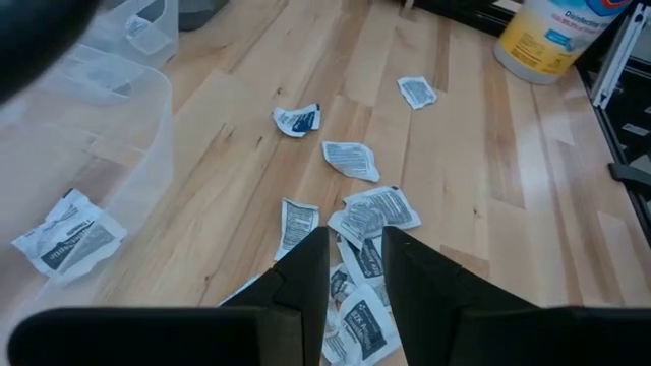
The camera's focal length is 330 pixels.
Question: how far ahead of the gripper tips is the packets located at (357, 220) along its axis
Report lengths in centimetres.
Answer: Something like 14.1 cm.

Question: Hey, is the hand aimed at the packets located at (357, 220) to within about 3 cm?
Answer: Nope

